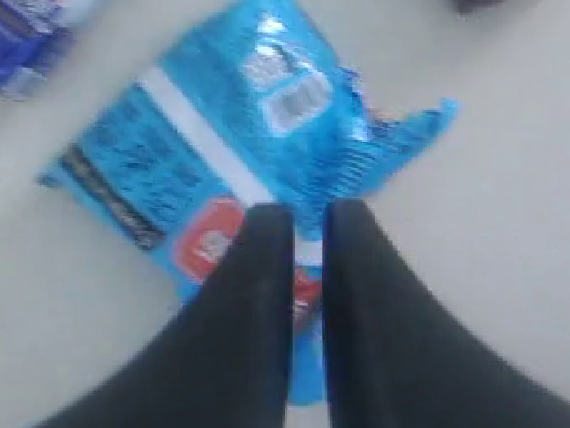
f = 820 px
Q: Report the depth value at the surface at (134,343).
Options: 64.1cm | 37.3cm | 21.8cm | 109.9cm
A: 37.3cm
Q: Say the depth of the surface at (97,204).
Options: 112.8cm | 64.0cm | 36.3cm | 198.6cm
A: 36.3cm
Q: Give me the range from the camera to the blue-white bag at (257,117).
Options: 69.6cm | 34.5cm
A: 34.5cm
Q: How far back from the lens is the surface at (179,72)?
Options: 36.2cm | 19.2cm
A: 36.2cm
